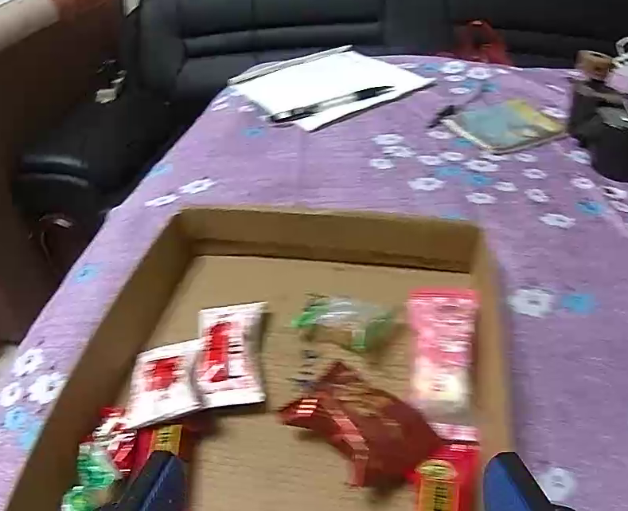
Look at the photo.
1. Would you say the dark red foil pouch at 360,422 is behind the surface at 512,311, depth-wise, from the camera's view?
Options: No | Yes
No
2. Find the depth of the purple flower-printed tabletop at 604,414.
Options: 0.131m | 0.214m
0.214m
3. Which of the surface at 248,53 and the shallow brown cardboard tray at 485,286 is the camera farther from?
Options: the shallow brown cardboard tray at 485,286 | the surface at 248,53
the surface at 248,53
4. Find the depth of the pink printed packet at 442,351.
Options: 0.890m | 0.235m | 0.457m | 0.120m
0.235m
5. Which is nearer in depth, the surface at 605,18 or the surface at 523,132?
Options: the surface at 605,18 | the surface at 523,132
the surface at 523,132
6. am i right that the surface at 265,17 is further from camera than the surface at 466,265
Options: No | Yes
Yes
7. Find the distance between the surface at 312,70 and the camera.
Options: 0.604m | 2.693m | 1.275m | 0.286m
0.604m
